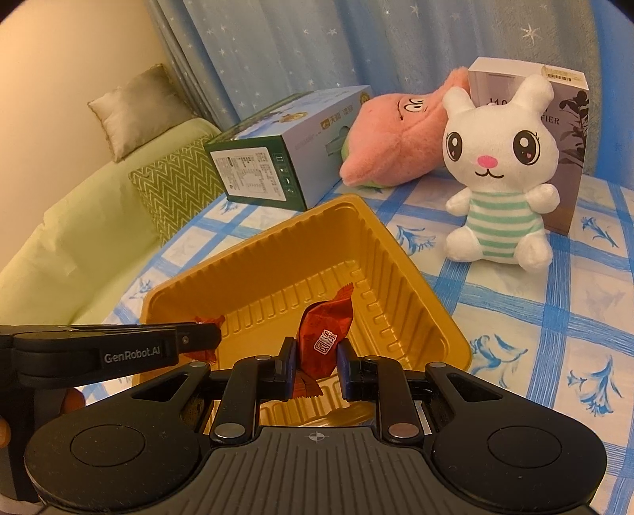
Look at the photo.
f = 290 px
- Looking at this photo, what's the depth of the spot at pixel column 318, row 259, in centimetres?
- Around 32.6 centimetres
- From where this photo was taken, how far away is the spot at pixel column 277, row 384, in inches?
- Around 3.6 inches
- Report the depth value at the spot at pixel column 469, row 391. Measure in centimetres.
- Around 7.4 centimetres
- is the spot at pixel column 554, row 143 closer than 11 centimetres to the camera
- No
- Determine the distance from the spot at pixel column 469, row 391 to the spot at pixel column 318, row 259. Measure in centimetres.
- Around 26.1 centimetres
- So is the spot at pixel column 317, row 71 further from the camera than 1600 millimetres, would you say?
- No
